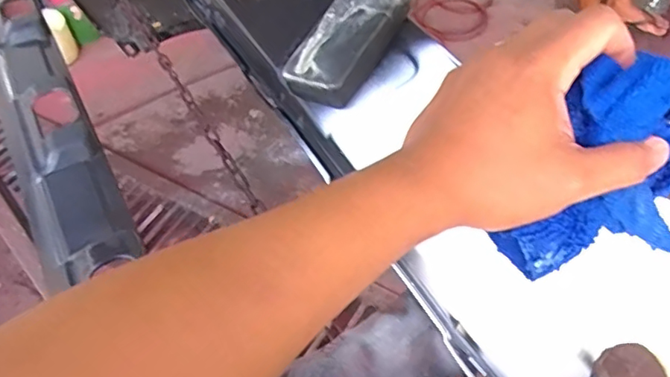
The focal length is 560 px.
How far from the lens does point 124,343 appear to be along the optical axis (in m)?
0.21

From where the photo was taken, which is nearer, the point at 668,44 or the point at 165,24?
the point at 165,24

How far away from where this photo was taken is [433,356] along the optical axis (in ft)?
1.18

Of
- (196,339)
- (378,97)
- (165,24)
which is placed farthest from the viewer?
(165,24)

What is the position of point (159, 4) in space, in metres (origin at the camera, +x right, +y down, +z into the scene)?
(-0.407, -0.428, 1.327)

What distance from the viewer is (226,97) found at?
2.12 meters

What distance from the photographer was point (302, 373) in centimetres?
34.3

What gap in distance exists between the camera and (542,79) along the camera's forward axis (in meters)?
0.28

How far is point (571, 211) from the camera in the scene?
0.992 ft

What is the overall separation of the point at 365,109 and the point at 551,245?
0.15m

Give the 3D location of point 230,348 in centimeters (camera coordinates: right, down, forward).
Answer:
(-4.1, 6.4, 23.0)

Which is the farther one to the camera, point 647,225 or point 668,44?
point 668,44

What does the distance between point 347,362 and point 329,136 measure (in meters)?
0.14

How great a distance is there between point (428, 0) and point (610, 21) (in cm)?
240.9

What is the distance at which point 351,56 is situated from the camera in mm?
370

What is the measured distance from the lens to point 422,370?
0.36m

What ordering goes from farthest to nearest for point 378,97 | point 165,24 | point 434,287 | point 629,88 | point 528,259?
point 165,24 → point 378,97 → point 434,287 → point 528,259 → point 629,88

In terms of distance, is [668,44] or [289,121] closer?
[289,121]

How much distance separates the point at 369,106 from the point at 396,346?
16.0 centimetres

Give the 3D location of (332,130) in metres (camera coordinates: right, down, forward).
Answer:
(-0.002, -0.040, 0.380)

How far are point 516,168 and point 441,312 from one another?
0.11 metres

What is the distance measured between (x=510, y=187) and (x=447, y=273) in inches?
3.71

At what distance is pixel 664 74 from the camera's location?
26.3 centimetres
